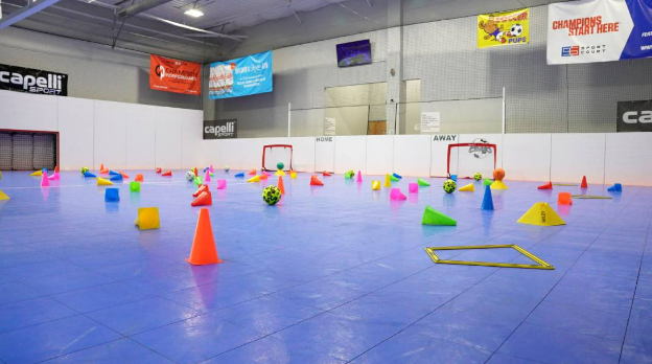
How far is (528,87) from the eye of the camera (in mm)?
16359

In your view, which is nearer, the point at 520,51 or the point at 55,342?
the point at 55,342

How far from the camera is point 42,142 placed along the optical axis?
19.8 m

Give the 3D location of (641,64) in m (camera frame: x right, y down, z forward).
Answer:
(10.39, -3.88, 14.38)

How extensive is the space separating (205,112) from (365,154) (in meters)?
12.2

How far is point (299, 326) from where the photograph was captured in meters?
2.01

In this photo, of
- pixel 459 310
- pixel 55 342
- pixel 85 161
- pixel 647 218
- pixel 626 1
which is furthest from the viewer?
pixel 85 161

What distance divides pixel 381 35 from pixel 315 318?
19178 mm

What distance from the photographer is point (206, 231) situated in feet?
10.9

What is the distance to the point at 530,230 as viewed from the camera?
191 inches

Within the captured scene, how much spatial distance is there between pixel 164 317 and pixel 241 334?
46 centimetres

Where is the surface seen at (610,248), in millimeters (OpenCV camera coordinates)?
(2552, 595, 3906)

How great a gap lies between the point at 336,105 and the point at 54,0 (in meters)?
14.6

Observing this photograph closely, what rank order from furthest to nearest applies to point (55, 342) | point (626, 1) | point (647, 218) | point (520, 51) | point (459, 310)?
point (520, 51) > point (626, 1) > point (647, 218) > point (459, 310) > point (55, 342)

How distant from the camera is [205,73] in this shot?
2600cm

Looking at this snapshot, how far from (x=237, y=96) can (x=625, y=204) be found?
20.0 meters

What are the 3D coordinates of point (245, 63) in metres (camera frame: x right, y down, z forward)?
(-4.22, -6.19, 22.73)

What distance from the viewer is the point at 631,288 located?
8.84 ft

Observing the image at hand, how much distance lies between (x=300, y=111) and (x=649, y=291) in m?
20.4

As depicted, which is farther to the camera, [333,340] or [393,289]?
[393,289]

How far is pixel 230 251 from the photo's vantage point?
12.0ft

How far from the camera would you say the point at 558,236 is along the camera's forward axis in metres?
4.49

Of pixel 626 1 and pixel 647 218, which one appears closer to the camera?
pixel 647 218
